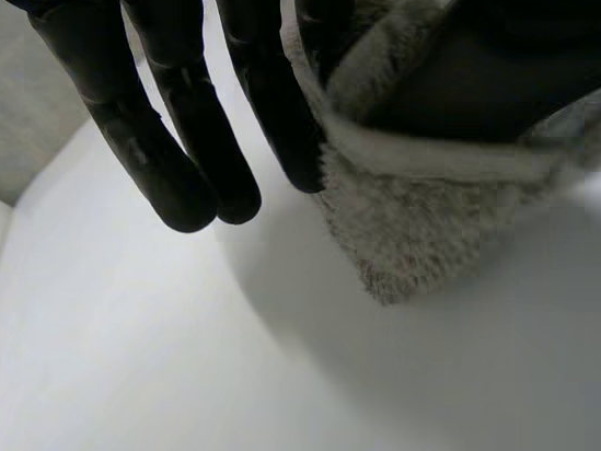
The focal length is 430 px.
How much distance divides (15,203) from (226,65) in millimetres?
455

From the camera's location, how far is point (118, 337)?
8.65 inches

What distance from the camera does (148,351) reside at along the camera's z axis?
0.20 m

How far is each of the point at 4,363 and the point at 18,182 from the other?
15.74 inches

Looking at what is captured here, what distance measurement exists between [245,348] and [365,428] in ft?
0.19

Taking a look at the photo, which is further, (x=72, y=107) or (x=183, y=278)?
(x=72, y=107)

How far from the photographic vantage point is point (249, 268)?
0.18 meters

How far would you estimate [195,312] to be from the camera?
0.620ft

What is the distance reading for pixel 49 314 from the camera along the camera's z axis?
0.977 feet

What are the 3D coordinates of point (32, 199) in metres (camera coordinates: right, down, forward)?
(-0.343, -0.033, 0.550)

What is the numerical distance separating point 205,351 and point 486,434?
10.9cm

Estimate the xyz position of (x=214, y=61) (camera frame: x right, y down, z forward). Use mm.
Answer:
(-77, -147, 385)

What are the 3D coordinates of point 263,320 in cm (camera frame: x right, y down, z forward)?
(-1.4, 3.5, 16.0)

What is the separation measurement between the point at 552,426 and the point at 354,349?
0.06 meters

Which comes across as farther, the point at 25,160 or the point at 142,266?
the point at 25,160

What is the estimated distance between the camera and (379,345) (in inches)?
4.96

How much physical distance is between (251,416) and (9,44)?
61.0 cm

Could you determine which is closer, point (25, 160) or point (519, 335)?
point (519, 335)

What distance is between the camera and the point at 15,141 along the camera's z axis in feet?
1.95

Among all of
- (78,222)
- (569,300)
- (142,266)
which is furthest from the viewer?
(78,222)

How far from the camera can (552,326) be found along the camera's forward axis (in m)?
0.10

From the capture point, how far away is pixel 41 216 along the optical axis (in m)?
0.47

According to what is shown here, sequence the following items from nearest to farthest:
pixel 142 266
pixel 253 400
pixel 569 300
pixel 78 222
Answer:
pixel 569 300 → pixel 253 400 → pixel 142 266 → pixel 78 222
